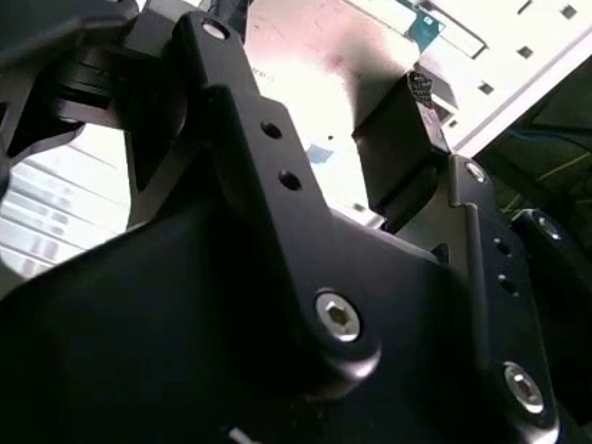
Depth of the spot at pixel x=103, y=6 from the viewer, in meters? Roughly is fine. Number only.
0.10
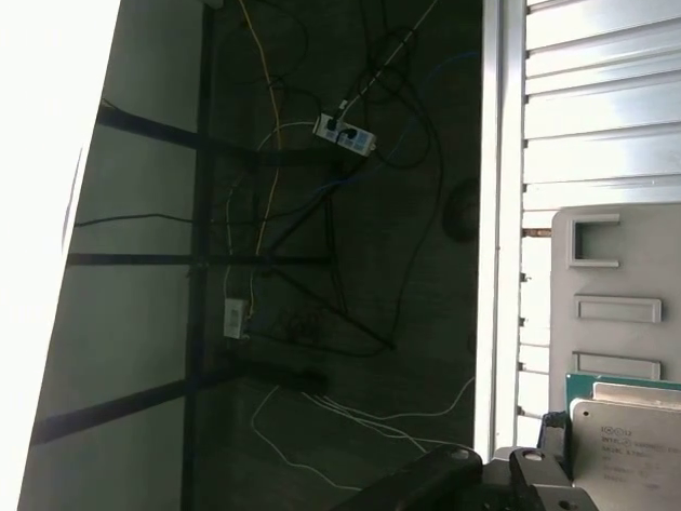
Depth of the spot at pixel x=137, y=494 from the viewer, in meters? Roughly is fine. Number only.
1.41
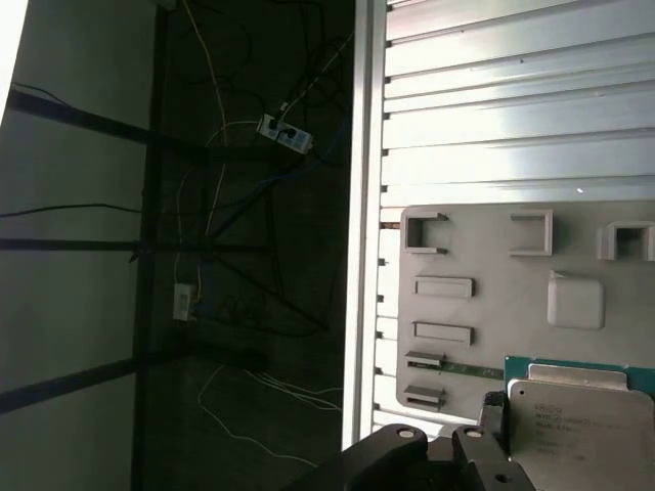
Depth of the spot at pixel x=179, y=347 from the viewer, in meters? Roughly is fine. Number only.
1.45
